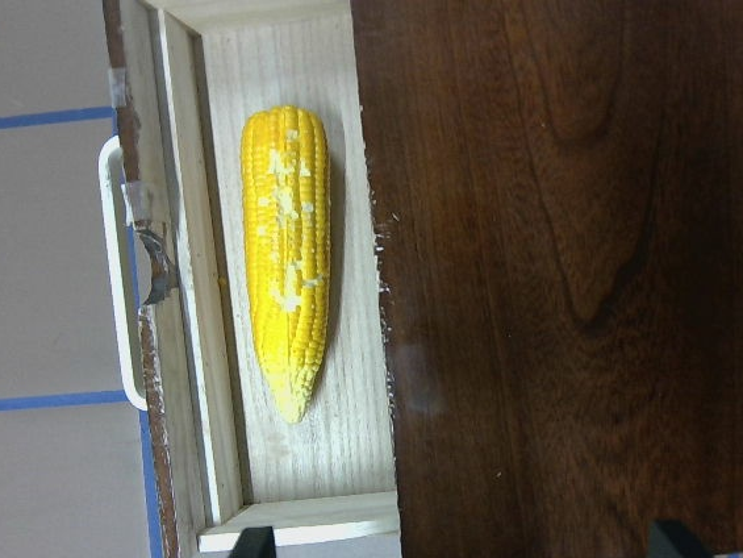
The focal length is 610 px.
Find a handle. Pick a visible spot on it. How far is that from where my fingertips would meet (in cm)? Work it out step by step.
Where the fingertips would meet: pixel (457, 537), depth ≈ 16.0 cm
Handle: pixel (109, 163), depth ≈ 36.4 cm
Forward = object depth - fingertip depth = 36.4 - 16.0 = 20.4 cm
Right of the fingertips ≈ -19.2 cm
Down from the fingertips ≈ -15.0 cm
Total distance = sqrt(forward^2 + right^2 + down^2) = sqrt(20.4^2 + (-19.2)^2 + (-15.0)^2) = 31.8 cm
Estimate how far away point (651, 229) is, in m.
0.294
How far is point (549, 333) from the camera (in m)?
0.296
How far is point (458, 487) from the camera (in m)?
0.297
